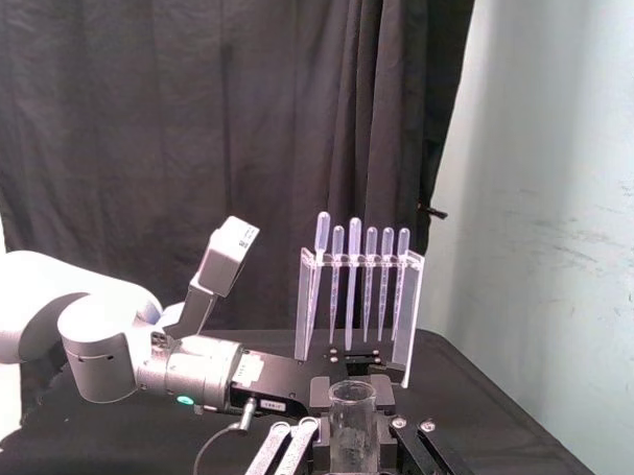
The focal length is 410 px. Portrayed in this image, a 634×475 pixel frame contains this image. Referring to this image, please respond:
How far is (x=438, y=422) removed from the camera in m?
0.51

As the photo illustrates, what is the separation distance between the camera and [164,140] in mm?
1157

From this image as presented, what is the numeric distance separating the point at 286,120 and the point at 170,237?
474 millimetres

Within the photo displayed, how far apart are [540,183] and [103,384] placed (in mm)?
925

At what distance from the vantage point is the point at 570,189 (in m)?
0.83

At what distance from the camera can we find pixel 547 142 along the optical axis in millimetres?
900

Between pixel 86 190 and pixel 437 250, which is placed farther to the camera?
pixel 437 250

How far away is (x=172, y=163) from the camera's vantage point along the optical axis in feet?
3.83

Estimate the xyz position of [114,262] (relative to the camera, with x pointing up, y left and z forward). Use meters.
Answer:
(-0.073, 0.589, 1.203)

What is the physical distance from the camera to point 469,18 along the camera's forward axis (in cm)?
115.6

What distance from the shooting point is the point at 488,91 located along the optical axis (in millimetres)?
1139

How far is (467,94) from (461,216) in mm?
376

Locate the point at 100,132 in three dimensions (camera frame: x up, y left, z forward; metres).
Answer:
(0.292, 0.598, 1.149)

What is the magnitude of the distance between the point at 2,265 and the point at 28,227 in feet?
3.23

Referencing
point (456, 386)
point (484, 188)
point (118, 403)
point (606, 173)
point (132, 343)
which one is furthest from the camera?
point (484, 188)

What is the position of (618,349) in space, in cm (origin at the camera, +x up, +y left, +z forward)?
(-19.6, -52.8, 69.8)

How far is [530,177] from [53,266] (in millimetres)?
951

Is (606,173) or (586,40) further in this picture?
(586,40)

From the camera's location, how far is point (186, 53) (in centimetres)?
111.9

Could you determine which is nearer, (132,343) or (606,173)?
(132,343)

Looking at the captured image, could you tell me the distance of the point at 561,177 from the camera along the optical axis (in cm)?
85.6

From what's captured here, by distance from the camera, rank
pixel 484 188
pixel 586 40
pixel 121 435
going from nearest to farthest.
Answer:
pixel 121 435 < pixel 586 40 < pixel 484 188

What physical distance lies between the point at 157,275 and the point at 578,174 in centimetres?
109.9
